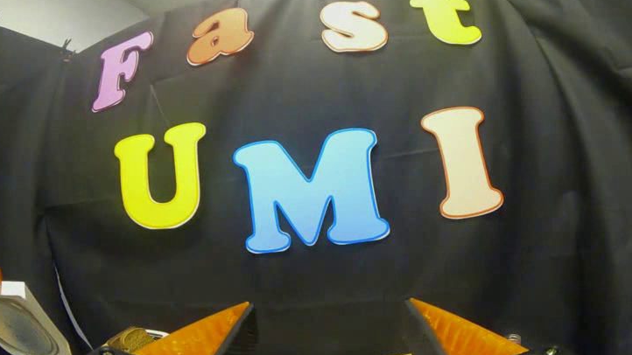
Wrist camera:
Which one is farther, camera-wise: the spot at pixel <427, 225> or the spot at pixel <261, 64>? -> The spot at pixel <261, 64>
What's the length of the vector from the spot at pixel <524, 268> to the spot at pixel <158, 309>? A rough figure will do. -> ~97cm
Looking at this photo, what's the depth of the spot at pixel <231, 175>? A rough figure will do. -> ~64cm
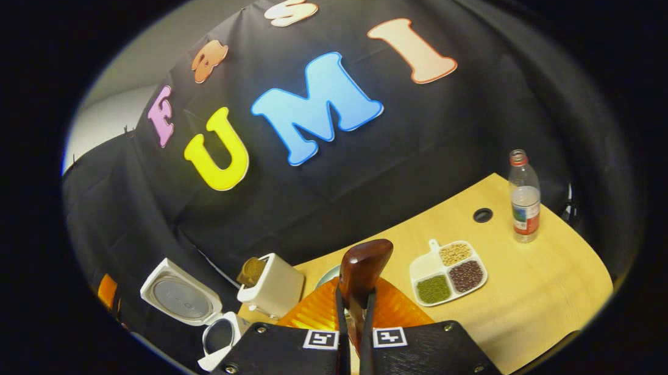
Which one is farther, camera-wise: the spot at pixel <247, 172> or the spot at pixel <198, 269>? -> The spot at pixel <198, 269>
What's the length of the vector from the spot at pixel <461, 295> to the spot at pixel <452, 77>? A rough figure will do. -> ~60cm
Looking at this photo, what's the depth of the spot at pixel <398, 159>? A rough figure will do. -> ~51cm
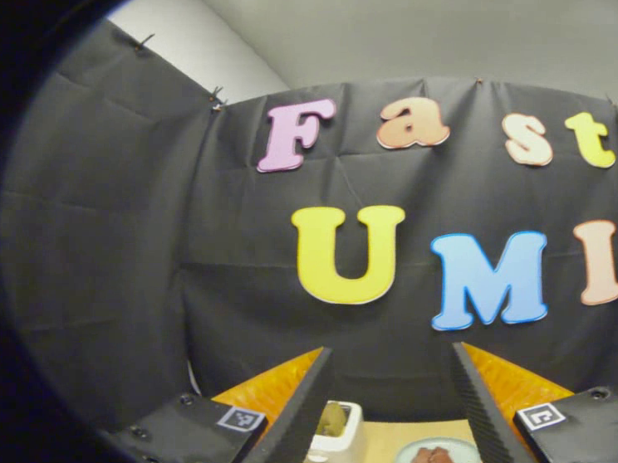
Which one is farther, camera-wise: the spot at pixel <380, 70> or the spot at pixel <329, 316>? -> The spot at pixel <380, 70>
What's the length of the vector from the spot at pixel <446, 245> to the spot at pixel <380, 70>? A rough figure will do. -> ~236cm
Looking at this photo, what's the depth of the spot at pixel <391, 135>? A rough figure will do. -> ~84cm
